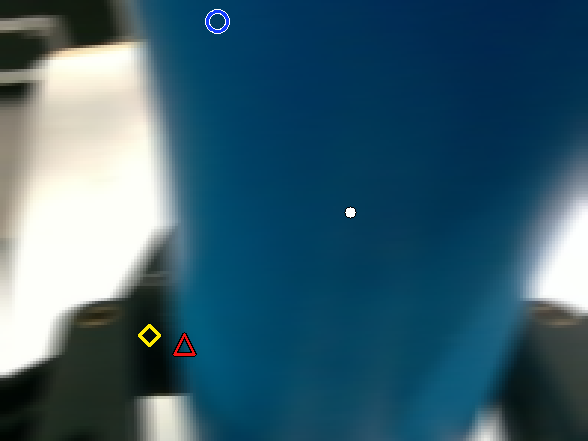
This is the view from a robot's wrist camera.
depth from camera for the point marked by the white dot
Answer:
~4.4 centimeters.
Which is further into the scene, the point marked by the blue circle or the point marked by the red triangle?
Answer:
The point marked by the red triangle.
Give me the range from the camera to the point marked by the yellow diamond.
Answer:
~7.6 centimeters.
